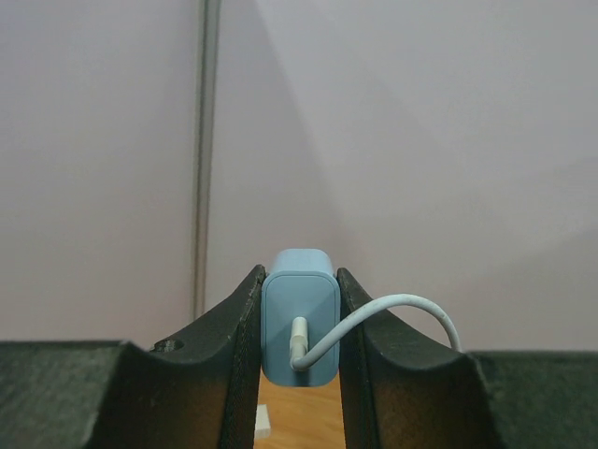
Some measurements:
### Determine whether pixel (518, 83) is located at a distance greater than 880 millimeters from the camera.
no

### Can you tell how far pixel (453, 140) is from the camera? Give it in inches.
26.9 inches

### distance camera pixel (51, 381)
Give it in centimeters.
3.2 centimeters

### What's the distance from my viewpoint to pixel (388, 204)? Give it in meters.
0.753 meters

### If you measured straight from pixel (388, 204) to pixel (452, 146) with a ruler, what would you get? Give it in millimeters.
165 millimeters

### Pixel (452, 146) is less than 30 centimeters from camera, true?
no

